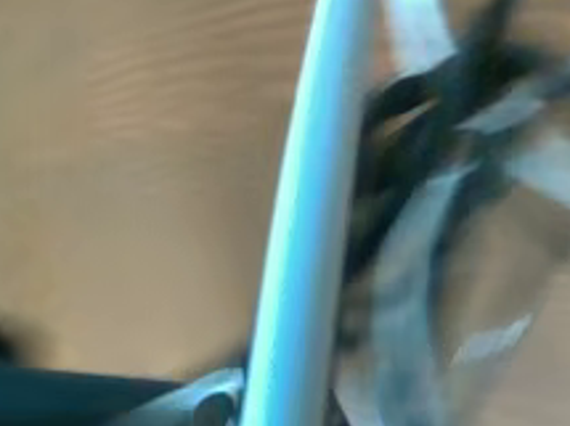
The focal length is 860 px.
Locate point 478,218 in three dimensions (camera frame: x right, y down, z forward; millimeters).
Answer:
(79, 2, 357)

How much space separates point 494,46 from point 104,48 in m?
0.442

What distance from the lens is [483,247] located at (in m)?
0.360

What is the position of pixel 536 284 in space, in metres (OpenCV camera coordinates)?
(0.097, 0.027, 0.340)

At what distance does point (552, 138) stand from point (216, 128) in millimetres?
277

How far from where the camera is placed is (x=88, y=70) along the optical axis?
74.5 centimetres

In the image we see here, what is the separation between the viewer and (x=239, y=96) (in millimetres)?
518

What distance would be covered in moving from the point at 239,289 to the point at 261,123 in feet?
0.396

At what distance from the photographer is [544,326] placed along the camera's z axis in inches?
13.42

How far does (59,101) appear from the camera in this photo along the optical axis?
84.1 centimetres

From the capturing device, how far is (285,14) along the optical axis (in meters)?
0.459

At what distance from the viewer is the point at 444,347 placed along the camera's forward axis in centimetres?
39.7

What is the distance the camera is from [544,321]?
1.116 ft

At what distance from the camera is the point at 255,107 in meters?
0.504

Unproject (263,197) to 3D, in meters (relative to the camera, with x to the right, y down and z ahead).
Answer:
(-0.013, -0.010, 0.518)
